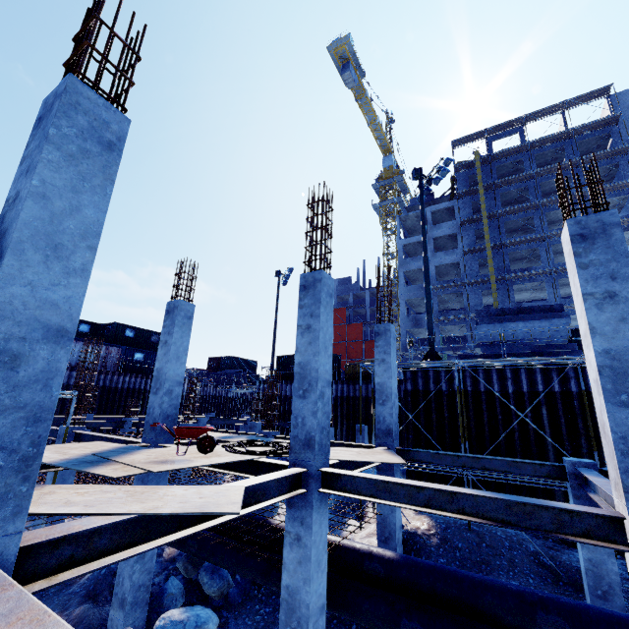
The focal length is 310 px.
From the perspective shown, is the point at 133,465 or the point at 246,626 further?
the point at 246,626

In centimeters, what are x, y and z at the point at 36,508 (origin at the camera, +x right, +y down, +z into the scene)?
(-287, 201, 325)

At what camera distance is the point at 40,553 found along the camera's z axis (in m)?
2.68

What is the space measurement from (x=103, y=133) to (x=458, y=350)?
125ft

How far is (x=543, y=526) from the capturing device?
14.3 ft

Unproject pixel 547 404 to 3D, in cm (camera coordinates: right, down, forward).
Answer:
(887, 342, 1195)

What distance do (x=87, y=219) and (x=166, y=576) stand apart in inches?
477

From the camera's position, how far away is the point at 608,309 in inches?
173

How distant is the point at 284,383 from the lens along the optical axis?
2784 centimetres

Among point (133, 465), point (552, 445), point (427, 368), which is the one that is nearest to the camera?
point (133, 465)

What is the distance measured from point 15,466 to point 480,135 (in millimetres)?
51083

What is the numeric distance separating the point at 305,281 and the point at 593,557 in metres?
9.20

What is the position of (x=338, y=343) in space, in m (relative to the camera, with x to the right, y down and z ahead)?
(5.28, 6.36, 69.00)

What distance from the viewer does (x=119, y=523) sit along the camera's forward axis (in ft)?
10.6

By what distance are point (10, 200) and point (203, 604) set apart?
10952 mm

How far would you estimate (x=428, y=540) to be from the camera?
10656 millimetres

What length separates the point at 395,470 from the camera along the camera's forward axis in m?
9.98

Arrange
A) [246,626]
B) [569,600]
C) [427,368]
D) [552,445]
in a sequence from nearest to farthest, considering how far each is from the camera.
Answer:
[569,600] → [246,626] → [552,445] → [427,368]

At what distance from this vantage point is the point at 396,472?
10.0m

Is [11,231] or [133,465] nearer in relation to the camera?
[11,231]

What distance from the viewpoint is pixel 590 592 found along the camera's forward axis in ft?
23.4

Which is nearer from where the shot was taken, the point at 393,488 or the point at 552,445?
the point at 393,488

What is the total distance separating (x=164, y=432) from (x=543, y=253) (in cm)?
3997
